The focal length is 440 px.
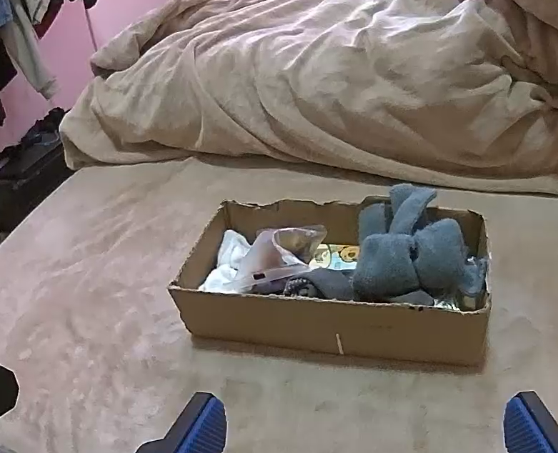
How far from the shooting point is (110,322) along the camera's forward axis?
44.3 centimetres

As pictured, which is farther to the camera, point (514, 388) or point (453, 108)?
point (453, 108)

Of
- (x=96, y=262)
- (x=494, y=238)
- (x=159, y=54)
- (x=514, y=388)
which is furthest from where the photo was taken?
(x=159, y=54)

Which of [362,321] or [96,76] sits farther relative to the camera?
[96,76]

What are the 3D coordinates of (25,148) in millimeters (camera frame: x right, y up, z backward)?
(-1062, 342, -1594)

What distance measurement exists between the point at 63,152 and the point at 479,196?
1.522 metres

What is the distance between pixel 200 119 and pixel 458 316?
1.674 ft

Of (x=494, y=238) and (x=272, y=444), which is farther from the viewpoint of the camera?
(x=494, y=238)

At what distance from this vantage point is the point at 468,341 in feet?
0.946

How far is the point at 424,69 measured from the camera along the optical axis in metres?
0.470

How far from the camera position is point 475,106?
457mm

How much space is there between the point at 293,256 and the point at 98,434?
24.2 centimetres

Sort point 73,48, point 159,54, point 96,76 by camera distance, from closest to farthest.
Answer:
point 159,54
point 96,76
point 73,48

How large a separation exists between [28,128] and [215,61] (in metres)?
1.522

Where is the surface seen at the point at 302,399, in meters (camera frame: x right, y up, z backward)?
(0.015, -0.133, -0.323)

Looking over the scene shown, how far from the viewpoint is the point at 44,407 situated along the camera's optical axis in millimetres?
377

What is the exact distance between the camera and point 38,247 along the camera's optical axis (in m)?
0.615

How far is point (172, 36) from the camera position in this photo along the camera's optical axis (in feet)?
2.543

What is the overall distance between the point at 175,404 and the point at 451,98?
42.6cm

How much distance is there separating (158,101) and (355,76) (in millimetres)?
337

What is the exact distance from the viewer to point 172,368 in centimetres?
37.5

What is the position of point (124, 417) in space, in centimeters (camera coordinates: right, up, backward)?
(-14.3, -16.1, -34.7)

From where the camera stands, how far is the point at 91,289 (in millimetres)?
497
